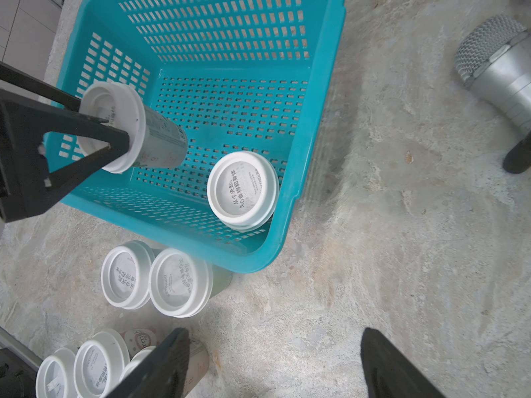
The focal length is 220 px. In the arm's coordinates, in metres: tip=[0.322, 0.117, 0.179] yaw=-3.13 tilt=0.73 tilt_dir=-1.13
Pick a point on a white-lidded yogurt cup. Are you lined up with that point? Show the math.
White-lidded yogurt cup: pixel (110, 101)
Going straight down, the gripper lands at: (328, 287)
Offset right in the picture ≈ -0.164 m
Offset up in the picture ≈ 0.158 m
Picture right, in the arm's axes = (cos(yaw), sin(yaw)) = (cos(-3.13), sin(-3.13)) = (-1.000, -0.012)
Picture up, in the arm's axes = (-sin(yaw), cos(yaw)) = (0.012, -1.000)
Move = offset right · picture right + offset up · picture up = -0.164 · (-1.000, -0.012) + 0.158 · (0.012, -1.000) = (0.166, -0.156) m
Goal = tip + move = (0.322, 0.117) + (0.166, -0.156) = (0.488, -0.039) m
Length of the move = √(0.166² + (-0.156)²) = 0.228 m
Lined up (within 0.02 m)? 0.228 ≥ 0.02, so no
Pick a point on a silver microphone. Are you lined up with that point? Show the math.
Silver microphone: pixel (502, 65)
Going straight down, the gripper lands at: (328, 287)
Offset right in the picture ≈ 0.153 m
Offset up in the picture ≈ 0.176 m
Picture right, in the arm's axes = (cos(yaw), sin(yaw)) = (cos(-3.13), sin(-3.13)) = (-1.000, -0.012)
Picture up, in the arm's axes = (-sin(yaw), cos(yaw)) = (0.012, -1.000)
Move = offset right · picture right + offset up · picture up = 0.153 · (-1.000, -0.012) + 0.176 · (0.012, -1.000) = (-0.151, -0.178) m
Goal = tip + move = (0.322, 0.117) + (-0.151, -0.178) = (0.171, -0.061) m
Length of the move = √((-0.151)² + (-0.178)²) = 0.233 m
Lined up (within 0.02 m)? 0.233 ≥ 0.02, so no
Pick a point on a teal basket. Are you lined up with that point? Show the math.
Teal basket: pixel (230, 65)
Going straight down, the gripper lands at: (328, 287)
Offset right in the picture ≈ -0.125 m
Offset up in the picture ≈ 0.284 m
Picture right, in the arm's axes = (cos(yaw), sin(yaw)) = (cos(-3.13), sin(-3.13)) = (-1.000, -0.012)
Picture up, in the arm's axes = (-sin(yaw), cos(yaw)) = (0.012, -1.000)
Move = offset right · picture right + offset up · picture up = -0.125 · (-1.000, -0.012) + 0.284 · (0.012, -1.000) = (0.128, -0.282) m
Goal = tip + move = (0.322, 0.117) + (0.128, -0.282) = (0.450, -0.165) m
Length of the move = √(0.128² + (-0.282)²) = 0.310 m
Lined up (within 0.02 m)? 0.310 ≥ 0.02, so no
